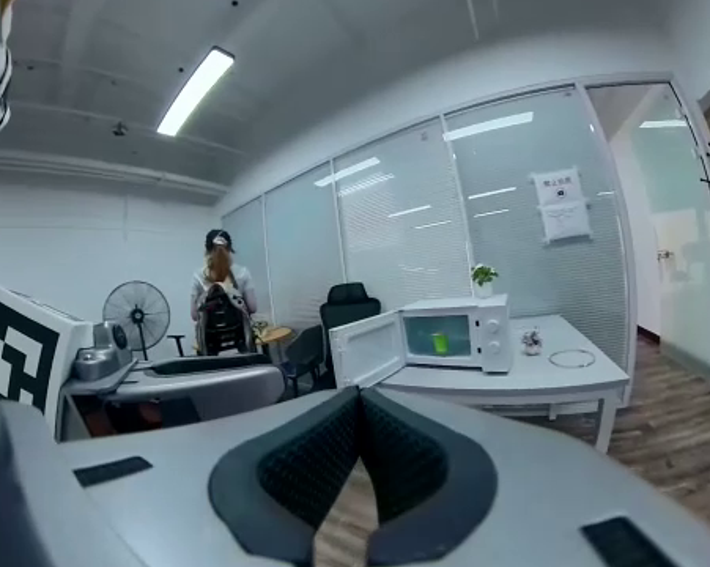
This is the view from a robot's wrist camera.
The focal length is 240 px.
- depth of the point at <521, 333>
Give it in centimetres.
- Somewhere near 120.1 centimetres.
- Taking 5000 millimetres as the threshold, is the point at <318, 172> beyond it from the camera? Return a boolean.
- False
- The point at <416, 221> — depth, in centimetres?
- Close to 187.4 centimetres.
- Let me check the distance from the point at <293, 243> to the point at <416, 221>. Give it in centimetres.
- Looks like 142.0 centimetres.
